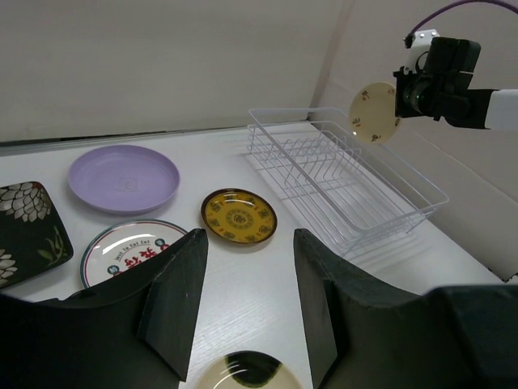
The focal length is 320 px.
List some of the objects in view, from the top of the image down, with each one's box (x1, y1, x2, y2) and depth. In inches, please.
white wire dish rack: [248, 108, 448, 258]; 31.5 in
purple plate: [69, 145, 180, 214]; 24.2 in
black floral square plate: [0, 182, 73, 289]; 18.2 in
brown patterned plate: [201, 189, 278, 244]; 24.7 in
white plate: [81, 220, 187, 288]; 19.9 in
cream and black plate: [196, 351, 302, 389]; 16.2 in

